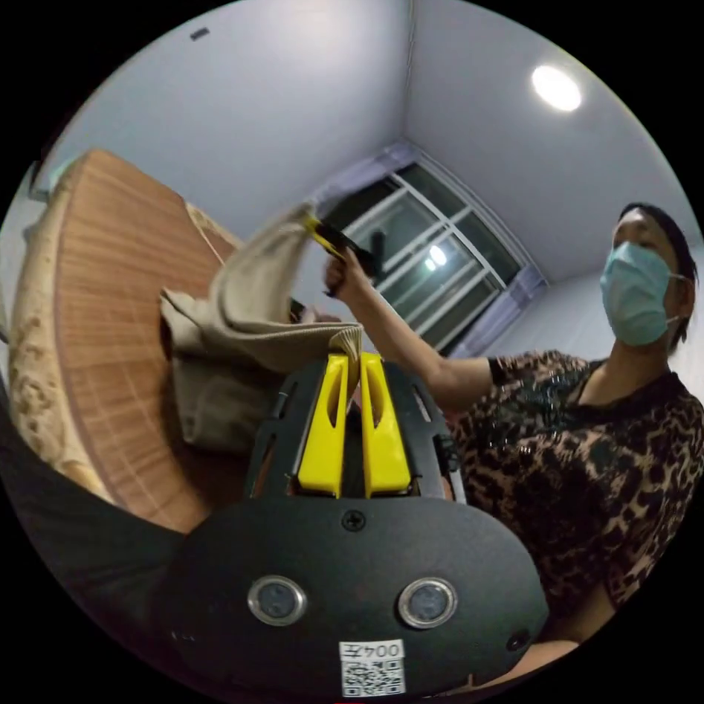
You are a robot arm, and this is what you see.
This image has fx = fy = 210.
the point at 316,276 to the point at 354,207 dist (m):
1.25
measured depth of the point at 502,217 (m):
2.22
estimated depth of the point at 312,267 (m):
2.66
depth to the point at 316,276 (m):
2.65
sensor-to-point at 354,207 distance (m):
2.67
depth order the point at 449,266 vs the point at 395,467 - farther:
point at 449,266
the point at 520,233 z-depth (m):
2.15
